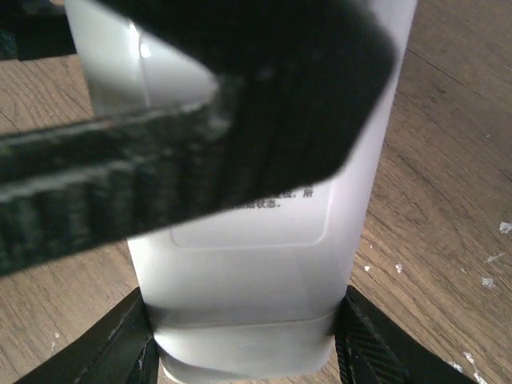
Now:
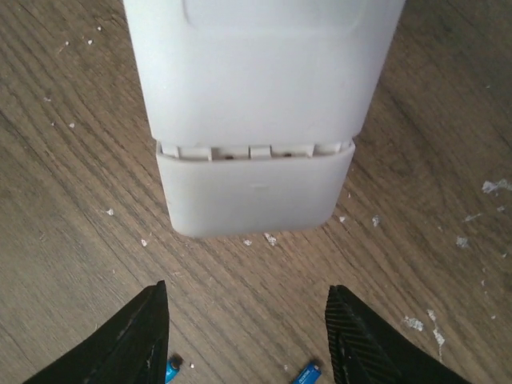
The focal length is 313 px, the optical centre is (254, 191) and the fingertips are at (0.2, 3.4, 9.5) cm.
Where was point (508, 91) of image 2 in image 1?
[508, 137]
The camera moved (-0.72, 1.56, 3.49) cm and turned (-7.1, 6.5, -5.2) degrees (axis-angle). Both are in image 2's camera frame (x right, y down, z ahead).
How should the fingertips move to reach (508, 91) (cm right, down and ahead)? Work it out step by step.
In image 1: (508, 137)
Lens distortion: small
With the camera's turn undone = (508, 137) rotated by (7.1, -6.5, 5.2) degrees = (464, 123)
Disparity in x = 464 − 508 = -44 px
Pixels from centre = 464 − 254 = 210 px
Depth = (focal length × move right − pixels from centre × move ahead) / disparity = (313 × (-0.72) − 210 × 3.49) / (-44) = (-225.36 − 732.9) / (-44) = -958.26 / (-44) = 21.8 cm
Right of the camera ≈ 17.9 cm
Down from the camera ≈ -7.1 cm
From the fingertips = (right, down, depth) − fingertips = (17.9, -7.1, 21.8) − (0.2, 3.4, 9.5) = (17.7, -10.5, 12.3) cm
Would the fingertips close on that exact spot? no
